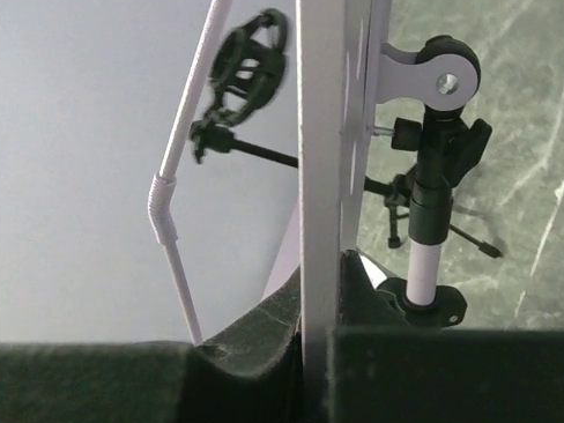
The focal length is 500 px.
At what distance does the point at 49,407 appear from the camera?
0.033m

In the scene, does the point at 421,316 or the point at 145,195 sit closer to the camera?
the point at 421,316

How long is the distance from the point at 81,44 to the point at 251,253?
432 millimetres

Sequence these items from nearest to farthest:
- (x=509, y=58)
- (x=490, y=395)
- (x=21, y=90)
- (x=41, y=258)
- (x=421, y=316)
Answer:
(x=490, y=395), (x=421, y=316), (x=509, y=58), (x=21, y=90), (x=41, y=258)

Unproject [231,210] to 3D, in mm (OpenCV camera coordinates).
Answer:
(-85, -1, 901)

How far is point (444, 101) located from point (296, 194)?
0.678 meters

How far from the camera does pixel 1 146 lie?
76.8 centimetres

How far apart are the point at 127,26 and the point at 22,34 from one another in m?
0.137

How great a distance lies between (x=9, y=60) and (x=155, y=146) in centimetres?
22.3

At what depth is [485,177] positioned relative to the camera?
0.532m

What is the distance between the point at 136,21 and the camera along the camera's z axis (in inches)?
30.55

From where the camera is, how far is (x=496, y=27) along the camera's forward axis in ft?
1.862

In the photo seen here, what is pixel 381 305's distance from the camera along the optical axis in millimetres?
96

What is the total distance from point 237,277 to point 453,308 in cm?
63.5

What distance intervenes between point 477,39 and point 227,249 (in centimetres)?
54.7

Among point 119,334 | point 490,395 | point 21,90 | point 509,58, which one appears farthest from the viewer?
point 119,334

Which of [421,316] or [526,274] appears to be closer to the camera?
[421,316]

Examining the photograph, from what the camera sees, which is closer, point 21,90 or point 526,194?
point 526,194

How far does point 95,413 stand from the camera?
33 mm

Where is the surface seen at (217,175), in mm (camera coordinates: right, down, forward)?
(-106, -62, 877)

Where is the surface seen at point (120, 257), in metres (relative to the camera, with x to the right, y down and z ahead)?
(-0.258, 0.074, 0.862)

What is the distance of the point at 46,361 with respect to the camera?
3.5 cm

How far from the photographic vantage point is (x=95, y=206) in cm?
82.9
